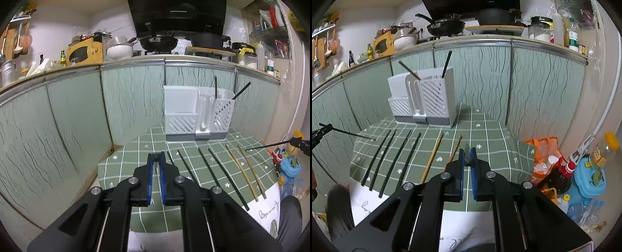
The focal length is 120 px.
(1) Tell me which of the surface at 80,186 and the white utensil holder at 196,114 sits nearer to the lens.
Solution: white utensil holder at 196,114
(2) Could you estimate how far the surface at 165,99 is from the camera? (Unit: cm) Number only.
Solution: 35.5
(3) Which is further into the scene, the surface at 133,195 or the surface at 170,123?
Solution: surface at 170,123
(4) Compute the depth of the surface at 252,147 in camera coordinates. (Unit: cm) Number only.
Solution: 34.9
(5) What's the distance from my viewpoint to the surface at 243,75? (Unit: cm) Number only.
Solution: 53.2
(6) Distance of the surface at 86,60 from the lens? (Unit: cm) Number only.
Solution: 82.0
